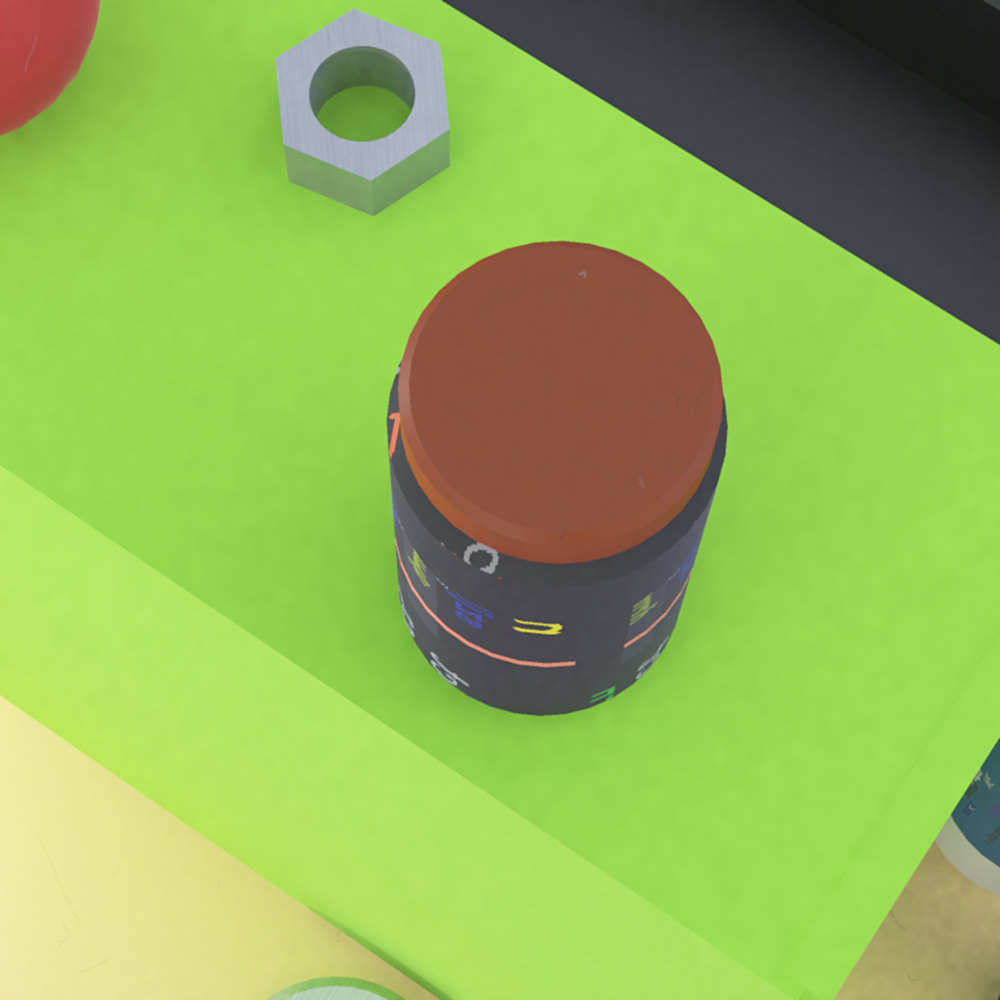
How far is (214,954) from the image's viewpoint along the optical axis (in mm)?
991

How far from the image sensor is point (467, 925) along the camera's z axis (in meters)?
0.779

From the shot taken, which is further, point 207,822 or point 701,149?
point 207,822

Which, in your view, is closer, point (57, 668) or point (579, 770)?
point (579, 770)

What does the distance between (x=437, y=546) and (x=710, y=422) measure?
5.7 cm

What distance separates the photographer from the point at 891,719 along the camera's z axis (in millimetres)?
593

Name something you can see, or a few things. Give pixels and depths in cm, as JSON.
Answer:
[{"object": "nut", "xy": [355, 64], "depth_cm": 62.8}]

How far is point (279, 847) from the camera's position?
893 millimetres

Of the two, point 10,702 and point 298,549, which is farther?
point 10,702

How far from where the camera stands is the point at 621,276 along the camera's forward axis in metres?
0.486

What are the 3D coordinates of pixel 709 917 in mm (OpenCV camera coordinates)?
(46, 91, 578)

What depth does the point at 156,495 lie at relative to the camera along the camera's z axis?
606 millimetres

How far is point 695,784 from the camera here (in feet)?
1.927

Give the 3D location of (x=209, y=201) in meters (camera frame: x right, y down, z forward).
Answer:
(-0.069, -0.071, 0.629)

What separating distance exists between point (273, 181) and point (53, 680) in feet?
0.986

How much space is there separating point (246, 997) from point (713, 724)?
0.441 m

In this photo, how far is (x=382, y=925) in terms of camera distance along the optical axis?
2.963 ft

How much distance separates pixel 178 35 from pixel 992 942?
52.2cm
